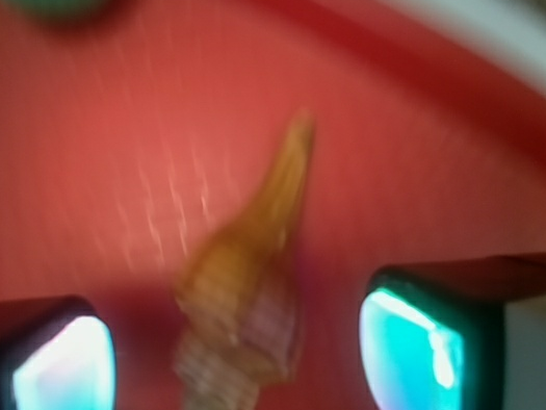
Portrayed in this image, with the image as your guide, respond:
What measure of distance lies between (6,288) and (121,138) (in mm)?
56

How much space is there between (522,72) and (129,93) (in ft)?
0.44

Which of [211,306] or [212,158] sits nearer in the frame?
[211,306]

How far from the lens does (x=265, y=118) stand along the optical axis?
0.343 ft

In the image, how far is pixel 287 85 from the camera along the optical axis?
106mm

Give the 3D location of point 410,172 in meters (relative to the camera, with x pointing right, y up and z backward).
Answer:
(0.042, 0.010, -0.107)

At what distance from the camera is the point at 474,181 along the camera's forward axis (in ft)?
0.35

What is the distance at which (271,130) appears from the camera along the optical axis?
0.10 m

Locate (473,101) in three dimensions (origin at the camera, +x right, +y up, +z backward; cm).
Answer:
(6.3, 3.2, -10.8)

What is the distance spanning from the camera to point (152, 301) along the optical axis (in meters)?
0.10

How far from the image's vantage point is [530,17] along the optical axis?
121 mm

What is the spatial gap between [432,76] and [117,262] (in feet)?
0.36

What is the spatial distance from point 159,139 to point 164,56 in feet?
0.09

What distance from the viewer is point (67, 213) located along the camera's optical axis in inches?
3.78

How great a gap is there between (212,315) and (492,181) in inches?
3.68

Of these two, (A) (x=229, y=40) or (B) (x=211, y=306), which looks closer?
(B) (x=211, y=306)

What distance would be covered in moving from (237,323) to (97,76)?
8.6cm

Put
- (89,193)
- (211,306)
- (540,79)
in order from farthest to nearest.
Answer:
(540,79) → (89,193) → (211,306)

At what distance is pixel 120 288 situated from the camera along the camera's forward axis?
95mm

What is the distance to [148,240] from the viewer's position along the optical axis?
3.82 inches

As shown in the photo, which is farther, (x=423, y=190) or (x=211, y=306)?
(x=423, y=190)

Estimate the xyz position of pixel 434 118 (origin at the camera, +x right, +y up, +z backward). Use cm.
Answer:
(5.1, 2.7, -10.9)

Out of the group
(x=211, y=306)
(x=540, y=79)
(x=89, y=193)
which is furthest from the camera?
(x=540, y=79)
